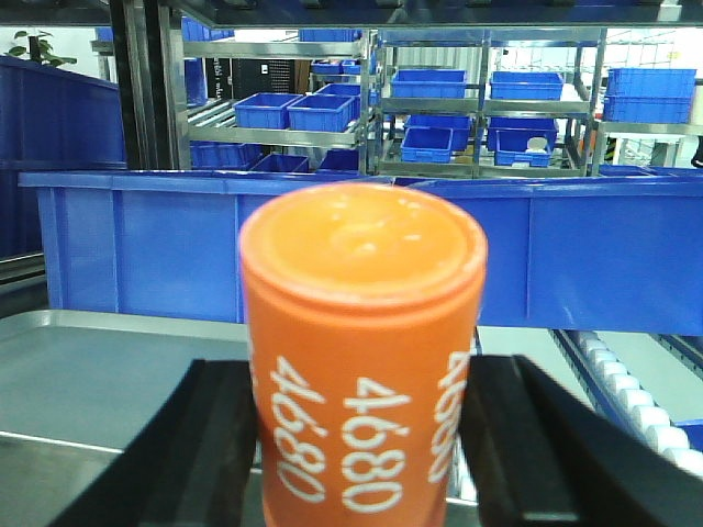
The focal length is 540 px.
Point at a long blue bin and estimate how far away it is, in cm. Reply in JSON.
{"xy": [591, 253], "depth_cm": 61.7}
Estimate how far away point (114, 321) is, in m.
0.585
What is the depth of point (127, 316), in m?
0.590
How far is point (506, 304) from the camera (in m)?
0.654
